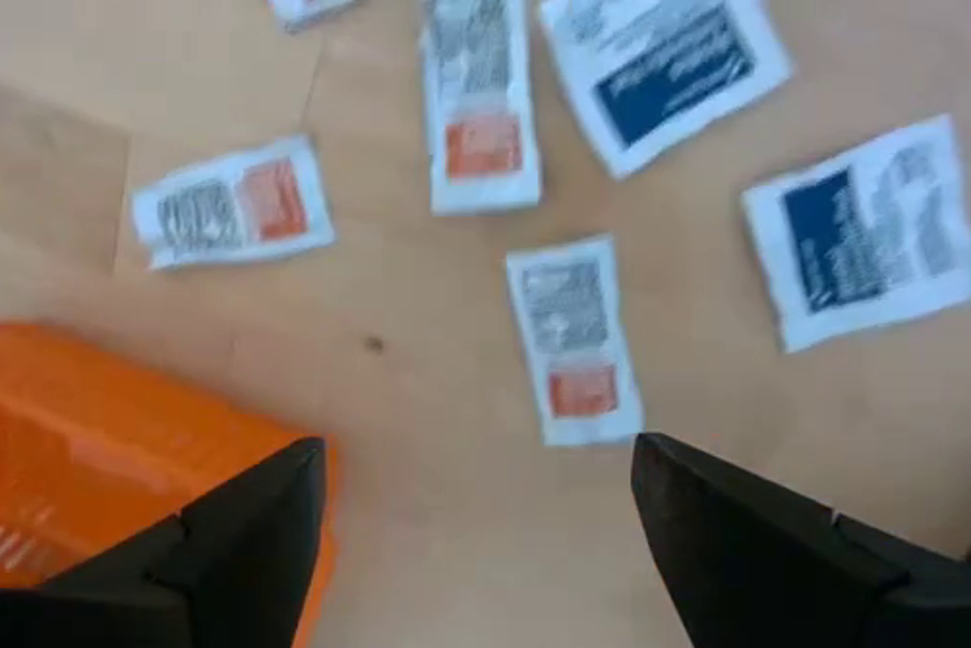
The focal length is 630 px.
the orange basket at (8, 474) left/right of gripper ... left
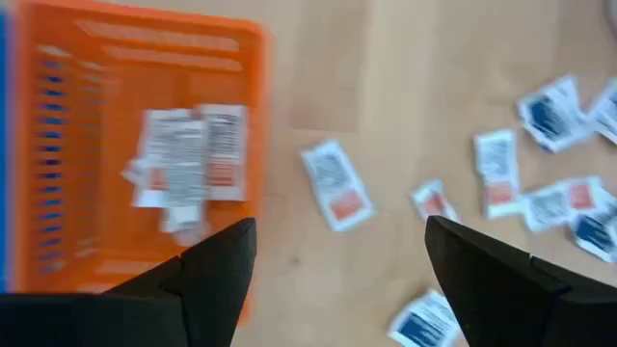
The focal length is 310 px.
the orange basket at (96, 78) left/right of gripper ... left
